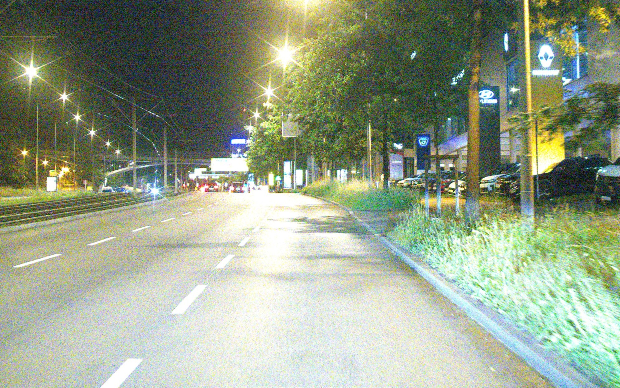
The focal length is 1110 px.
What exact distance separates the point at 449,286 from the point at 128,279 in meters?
4.47

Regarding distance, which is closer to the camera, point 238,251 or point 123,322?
point 123,322

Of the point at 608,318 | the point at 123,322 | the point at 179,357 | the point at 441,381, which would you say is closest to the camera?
the point at 608,318

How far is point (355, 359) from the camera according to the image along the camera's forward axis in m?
9.07

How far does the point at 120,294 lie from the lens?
13589 mm

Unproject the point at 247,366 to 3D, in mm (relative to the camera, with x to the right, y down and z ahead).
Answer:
(-479, 1388, 8767)

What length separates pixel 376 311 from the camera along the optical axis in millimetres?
12220

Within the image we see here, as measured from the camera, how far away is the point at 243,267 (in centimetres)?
1765

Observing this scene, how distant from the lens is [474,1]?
20.5 meters

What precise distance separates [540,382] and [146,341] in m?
3.69

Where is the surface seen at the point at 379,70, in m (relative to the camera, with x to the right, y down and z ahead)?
(2.81, -4.63, 43.32)

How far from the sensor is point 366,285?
49.3ft

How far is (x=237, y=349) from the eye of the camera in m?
9.62

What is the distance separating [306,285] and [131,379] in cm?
688

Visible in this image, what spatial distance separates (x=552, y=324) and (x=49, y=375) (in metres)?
4.39

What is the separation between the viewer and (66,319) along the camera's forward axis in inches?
444

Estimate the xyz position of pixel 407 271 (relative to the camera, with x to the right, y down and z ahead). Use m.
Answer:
(1.57, 1.27, 17.40)

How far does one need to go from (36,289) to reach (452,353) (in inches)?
260

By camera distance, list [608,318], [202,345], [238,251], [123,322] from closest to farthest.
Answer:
1. [608,318]
2. [202,345]
3. [123,322]
4. [238,251]

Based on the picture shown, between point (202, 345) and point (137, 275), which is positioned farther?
point (137, 275)

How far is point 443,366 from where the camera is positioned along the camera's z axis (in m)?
8.83

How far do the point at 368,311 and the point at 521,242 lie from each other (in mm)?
3460

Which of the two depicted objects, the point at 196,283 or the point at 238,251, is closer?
the point at 196,283
